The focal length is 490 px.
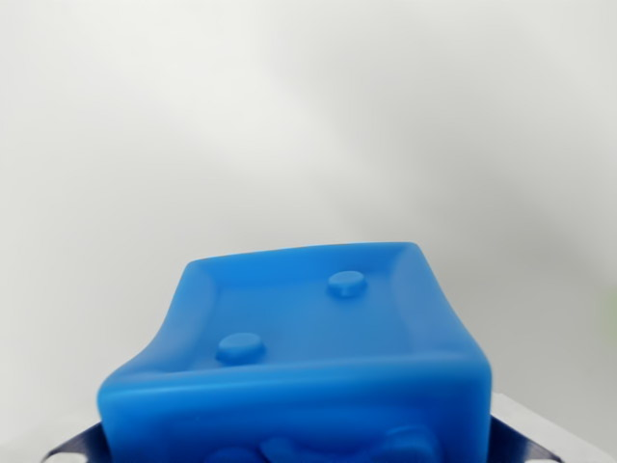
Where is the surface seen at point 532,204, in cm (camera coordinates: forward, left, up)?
(25.9, -11.4, 1.5)

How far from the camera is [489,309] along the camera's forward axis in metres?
0.28

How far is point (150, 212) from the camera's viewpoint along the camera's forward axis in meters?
0.26

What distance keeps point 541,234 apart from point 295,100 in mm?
149

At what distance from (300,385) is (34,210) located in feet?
0.79

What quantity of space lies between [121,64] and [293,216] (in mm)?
112

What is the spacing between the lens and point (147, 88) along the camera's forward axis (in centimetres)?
24.3

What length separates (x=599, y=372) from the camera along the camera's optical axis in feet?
0.94

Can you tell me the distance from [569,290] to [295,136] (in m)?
0.17

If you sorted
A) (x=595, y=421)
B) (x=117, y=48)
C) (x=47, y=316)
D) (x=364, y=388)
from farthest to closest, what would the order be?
(x=595, y=421) → (x=47, y=316) → (x=117, y=48) → (x=364, y=388)

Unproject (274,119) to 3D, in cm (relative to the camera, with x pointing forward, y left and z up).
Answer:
(24.7, 2.1, 5.8)

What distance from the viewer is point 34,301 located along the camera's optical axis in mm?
273

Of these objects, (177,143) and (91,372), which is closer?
(177,143)

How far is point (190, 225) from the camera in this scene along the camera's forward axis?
0.26 m

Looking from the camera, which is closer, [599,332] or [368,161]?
[368,161]

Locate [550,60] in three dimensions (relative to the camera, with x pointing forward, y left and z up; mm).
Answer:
(239, -114, 84)

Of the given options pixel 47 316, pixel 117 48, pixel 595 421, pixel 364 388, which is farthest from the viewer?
pixel 595 421

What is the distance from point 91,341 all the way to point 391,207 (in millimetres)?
186

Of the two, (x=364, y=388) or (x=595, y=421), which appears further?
(x=595, y=421)

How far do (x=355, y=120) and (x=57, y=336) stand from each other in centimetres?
20.5

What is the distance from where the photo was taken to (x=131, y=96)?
244 mm

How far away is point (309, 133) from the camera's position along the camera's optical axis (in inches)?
9.79

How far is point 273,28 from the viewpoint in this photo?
23.5 centimetres
